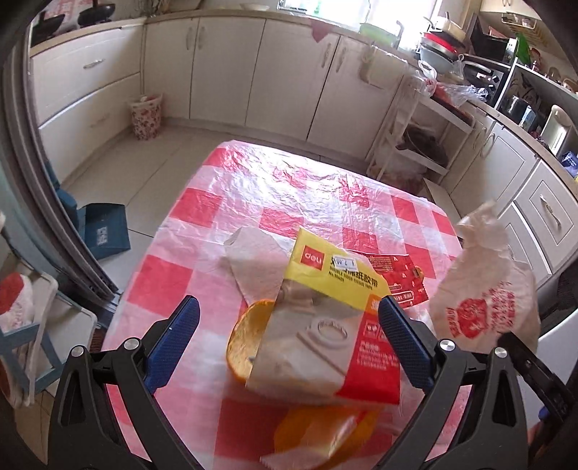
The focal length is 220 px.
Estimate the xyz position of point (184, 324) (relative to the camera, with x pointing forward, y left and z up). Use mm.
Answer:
(89, 48, -41)

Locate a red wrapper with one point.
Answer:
[397, 274]

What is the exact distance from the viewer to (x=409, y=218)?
1.095 ft

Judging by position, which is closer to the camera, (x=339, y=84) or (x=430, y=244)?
(x=430, y=244)

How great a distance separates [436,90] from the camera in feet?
2.308

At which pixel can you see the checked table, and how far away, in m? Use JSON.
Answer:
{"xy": [202, 209], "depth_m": 0.247}

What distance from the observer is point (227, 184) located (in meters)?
0.286

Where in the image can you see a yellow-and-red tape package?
(325, 325)

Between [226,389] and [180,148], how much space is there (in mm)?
1237

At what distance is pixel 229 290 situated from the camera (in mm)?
193

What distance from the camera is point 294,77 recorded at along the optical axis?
0.922 meters

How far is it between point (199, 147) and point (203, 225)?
42.19 inches

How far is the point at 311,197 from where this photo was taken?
305mm

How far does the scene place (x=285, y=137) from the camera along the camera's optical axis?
3.911ft

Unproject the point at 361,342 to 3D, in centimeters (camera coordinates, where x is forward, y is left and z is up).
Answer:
(11.9, -4.5, -6.5)

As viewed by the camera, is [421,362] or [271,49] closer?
[421,362]

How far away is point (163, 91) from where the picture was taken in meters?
0.949

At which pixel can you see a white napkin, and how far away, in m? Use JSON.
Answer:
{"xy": [252, 260], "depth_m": 0.219}

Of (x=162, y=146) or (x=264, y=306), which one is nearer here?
(x=264, y=306)

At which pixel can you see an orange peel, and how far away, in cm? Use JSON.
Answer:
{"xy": [245, 340], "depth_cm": 15.2}

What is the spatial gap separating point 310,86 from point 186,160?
0.739 m

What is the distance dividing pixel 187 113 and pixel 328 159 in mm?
886

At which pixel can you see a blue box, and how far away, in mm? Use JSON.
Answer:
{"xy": [105, 231], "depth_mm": 627}
